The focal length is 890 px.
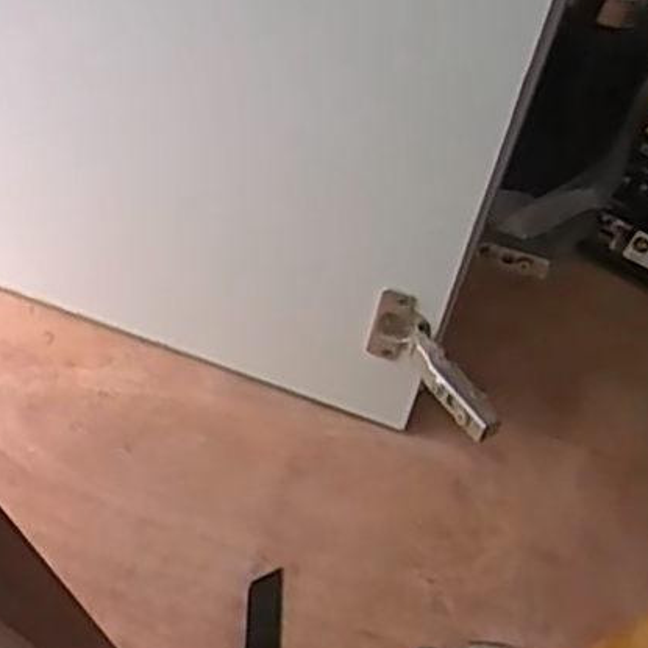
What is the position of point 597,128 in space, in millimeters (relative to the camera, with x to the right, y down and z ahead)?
(186, -133, 611)

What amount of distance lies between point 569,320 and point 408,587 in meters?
0.254

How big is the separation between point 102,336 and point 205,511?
15.9cm

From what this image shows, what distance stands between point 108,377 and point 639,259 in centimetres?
42.1

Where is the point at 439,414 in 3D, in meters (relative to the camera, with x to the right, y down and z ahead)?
(0.083, 0.065, 0.653)

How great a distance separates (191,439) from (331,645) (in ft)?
0.550

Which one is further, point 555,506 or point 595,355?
point 595,355

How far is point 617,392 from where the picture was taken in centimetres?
68.4

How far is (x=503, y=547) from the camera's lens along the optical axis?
0.617 m

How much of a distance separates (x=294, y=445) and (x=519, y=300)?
22.1cm

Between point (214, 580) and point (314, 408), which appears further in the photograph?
point (314, 408)

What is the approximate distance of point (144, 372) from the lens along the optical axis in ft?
2.173

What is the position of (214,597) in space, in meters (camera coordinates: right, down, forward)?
(-0.072, 0.179, 0.589)

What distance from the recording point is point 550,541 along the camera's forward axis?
62.0 centimetres

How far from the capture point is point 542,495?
63.2 cm

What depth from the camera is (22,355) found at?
2.196 ft

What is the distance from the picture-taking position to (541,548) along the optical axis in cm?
61.7

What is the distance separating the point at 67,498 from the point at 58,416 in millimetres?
62

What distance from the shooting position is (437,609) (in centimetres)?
59.5

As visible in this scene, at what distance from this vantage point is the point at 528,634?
0.592m

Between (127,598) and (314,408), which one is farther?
(314,408)
